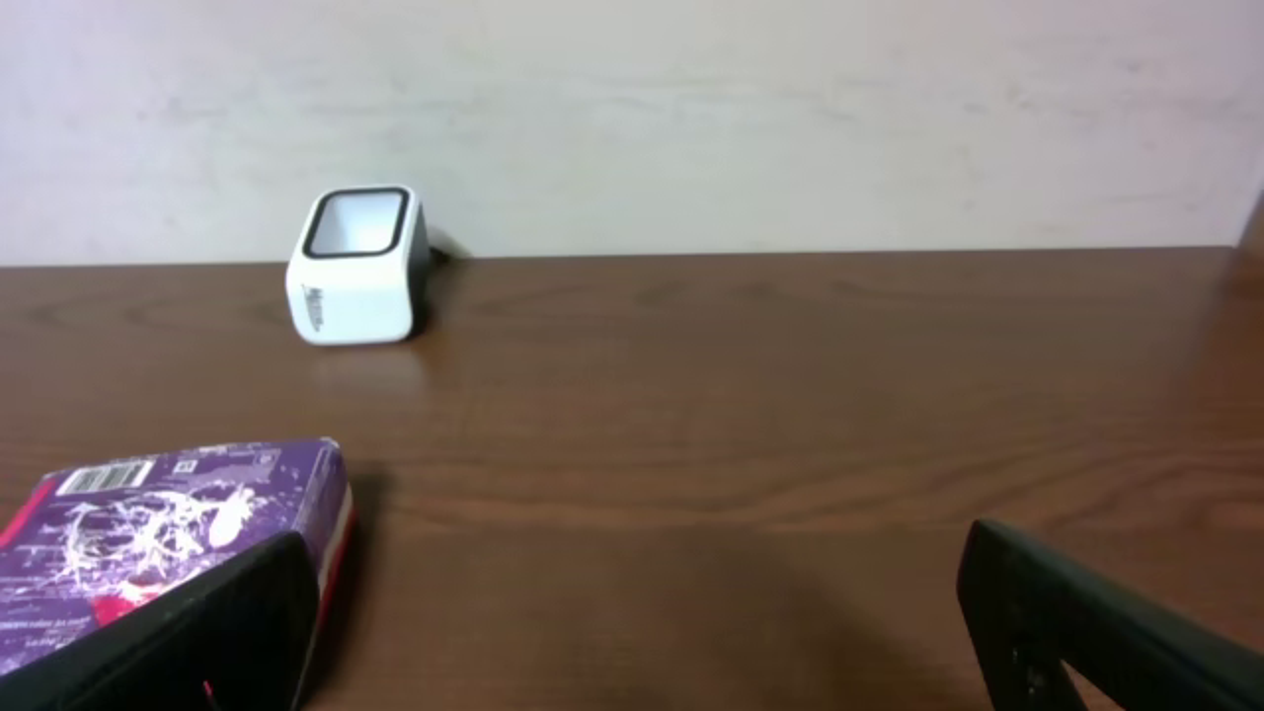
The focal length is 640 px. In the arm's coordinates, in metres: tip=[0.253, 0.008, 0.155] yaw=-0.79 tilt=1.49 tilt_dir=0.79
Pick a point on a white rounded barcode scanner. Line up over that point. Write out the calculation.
White rounded barcode scanner: at (362, 253)
Spot straight below the gripper: below the image
Offset right in the image ≈ -0.198 m
Offset up in the image ≈ 0.366 m
Image right, in the arm's axes = (cos(yaw), sin(yaw)) = (cos(-0.79), sin(-0.79)) = (0.704, -0.710)
Image up, in the arm's axes = (-sin(yaw), cos(yaw)) = (0.710, 0.704)
Move = offset right · image right + offset up · image up = -0.198 · (0.704, -0.710) + 0.366 · (0.710, 0.704) = (0.120, 0.398) m
Target = tip + move = (0.253, 0.008) + (0.120, 0.398) = (0.373, 0.406) m
Distance to move = √(0.120² + 0.398²) = 0.416 m
Lined up before the move (within 0.02 m)? 0.416 ≥ 0.02, so no
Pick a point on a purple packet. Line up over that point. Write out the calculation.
Purple packet: at (133, 522)
Spot straight below the gripper: below the image
Offset right in the image ≈ -0.200 m
Offset up in the image ≈ 0.116 m
Image right, in the arm's axes = (cos(yaw), sin(yaw)) = (cos(-0.79), sin(-0.79)) = (0.704, -0.710)
Image up, in the arm's axes = (-sin(yaw), cos(yaw)) = (0.710, 0.704)
Move = offset right · image right + offset up · image up = -0.200 · (0.704, -0.710) + 0.116 · (0.710, 0.704) = (-0.058, 0.224) m
Target = tip + move = (0.253, 0.008) + (-0.058, 0.224) = (0.195, 0.232) m
Distance to move = √((-0.058)² + 0.224²) = 0.231 m
Lined up before the move (within 0.02 m)? 0.231 ≥ 0.02, so no
